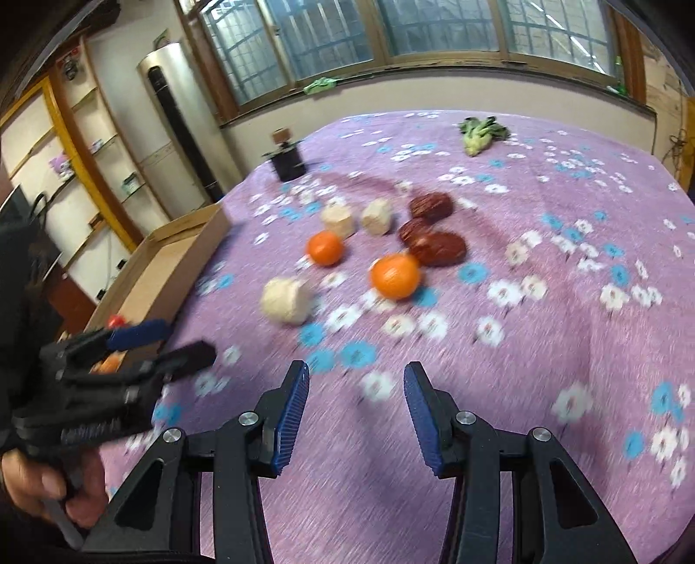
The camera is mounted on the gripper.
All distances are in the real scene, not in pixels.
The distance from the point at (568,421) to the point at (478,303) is 10 centimetres.
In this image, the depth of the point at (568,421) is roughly 10 centimetres.
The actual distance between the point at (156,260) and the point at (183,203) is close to 191 centimetres.
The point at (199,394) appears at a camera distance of 18 centimetres.
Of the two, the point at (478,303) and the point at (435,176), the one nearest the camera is the point at (478,303).
